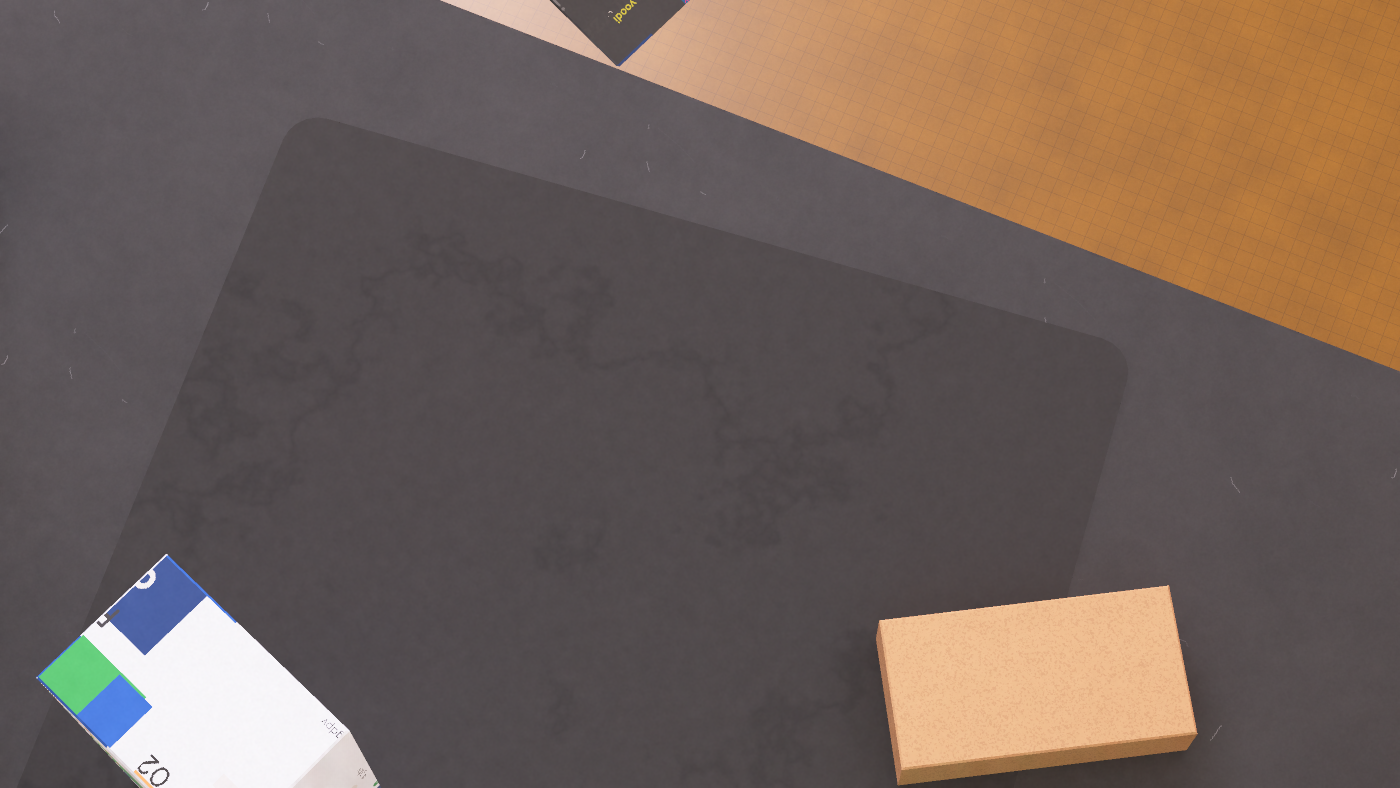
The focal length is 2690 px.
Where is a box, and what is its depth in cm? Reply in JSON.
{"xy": [1034, 685], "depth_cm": 106.7}
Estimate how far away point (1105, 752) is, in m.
1.07
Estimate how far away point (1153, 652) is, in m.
1.07
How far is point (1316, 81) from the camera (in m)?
1.94
